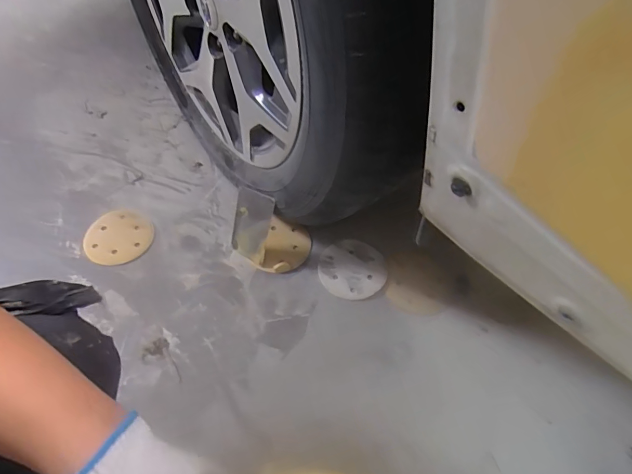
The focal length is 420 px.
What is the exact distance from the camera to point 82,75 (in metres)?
1.04

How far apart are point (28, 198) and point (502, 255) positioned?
2.835 ft

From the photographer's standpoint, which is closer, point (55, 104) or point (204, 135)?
point (204, 135)

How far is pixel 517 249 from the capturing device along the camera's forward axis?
12.86 inches

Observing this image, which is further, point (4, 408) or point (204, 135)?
point (204, 135)

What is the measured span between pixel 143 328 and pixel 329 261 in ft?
1.05

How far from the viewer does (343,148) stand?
0.43m

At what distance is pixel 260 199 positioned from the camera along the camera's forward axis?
2.161 feet

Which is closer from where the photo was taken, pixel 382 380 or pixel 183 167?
pixel 382 380

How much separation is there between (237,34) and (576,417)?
0.70 meters

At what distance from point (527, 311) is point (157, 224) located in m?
0.66

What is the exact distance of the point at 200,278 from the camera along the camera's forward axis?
0.71m

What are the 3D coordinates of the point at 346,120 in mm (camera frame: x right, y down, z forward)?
(30, -114, 407)

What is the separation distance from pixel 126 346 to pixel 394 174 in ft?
1.54

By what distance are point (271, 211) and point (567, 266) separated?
1.483 feet

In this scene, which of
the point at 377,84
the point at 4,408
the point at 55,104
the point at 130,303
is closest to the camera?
the point at 4,408

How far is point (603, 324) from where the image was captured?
0.967 feet

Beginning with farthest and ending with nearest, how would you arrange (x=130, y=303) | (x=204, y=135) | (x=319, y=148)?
(x=204, y=135), (x=130, y=303), (x=319, y=148)

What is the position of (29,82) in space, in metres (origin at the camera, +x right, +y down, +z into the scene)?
(-0.680, -0.365, 0.988)

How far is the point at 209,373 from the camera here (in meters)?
0.62

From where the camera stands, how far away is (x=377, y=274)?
0.71 m

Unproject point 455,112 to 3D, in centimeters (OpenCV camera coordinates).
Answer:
(9.6, -8.6, 28.8)

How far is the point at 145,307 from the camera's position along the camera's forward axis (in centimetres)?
67.1
